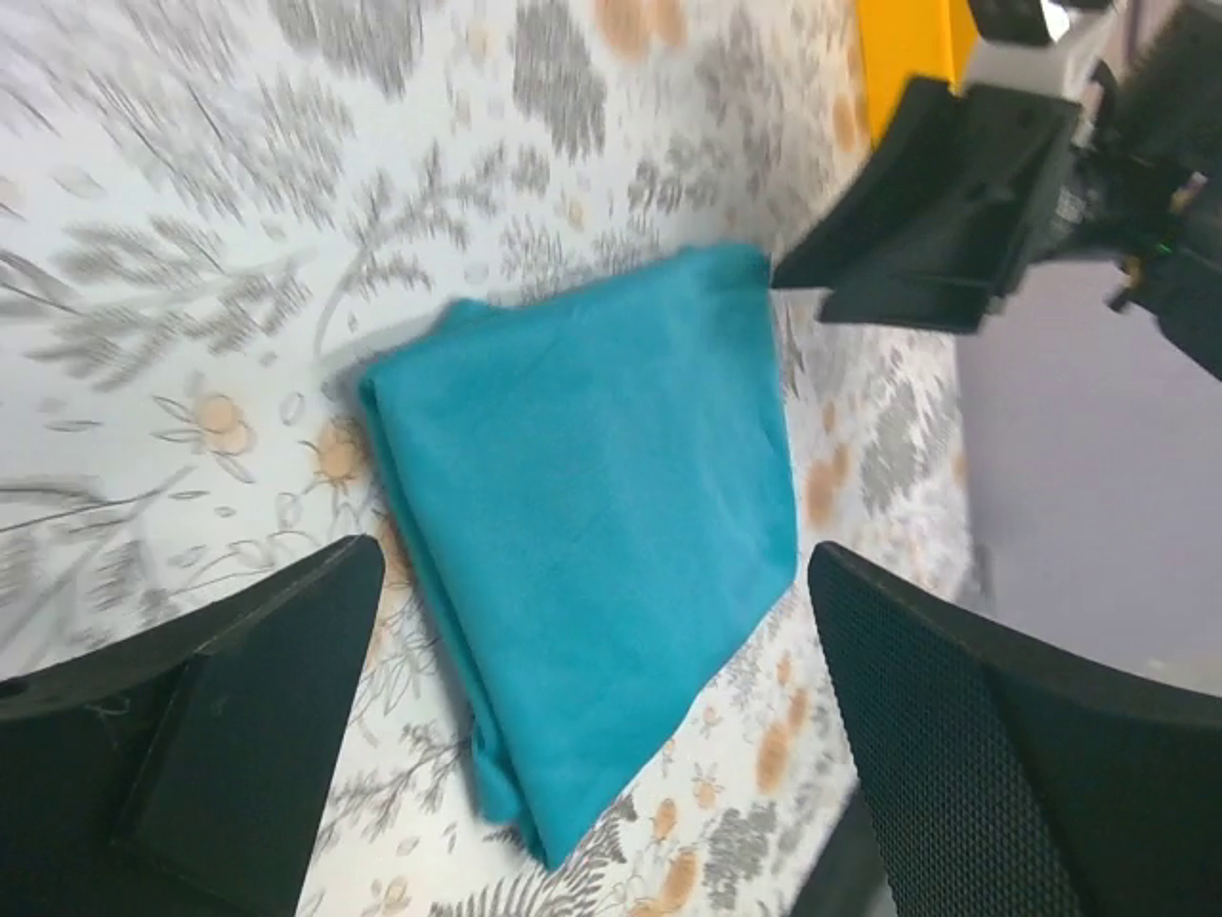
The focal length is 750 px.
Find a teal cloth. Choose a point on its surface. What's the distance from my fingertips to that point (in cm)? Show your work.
Where the fingertips would meet: at (589, 556), depth ≈ 14.9 cm
Teal cloth: at (583, 453), depth ≈ 28.3 cm
Ahead = object depth - fingertip depth = 28.3 - 14.9 = 13.4 cm
Right of the fingertips ≈ -0.3 cm
Down from the fingertips ≈ -2.2 cm
Total distance = √(ahead² + right² + down²) = √(13.4² + (-0.3)² + (-2.2)²) = 13.6 cm
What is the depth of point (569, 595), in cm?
27.7
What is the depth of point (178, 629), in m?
0.095
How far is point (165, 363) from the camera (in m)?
0.188
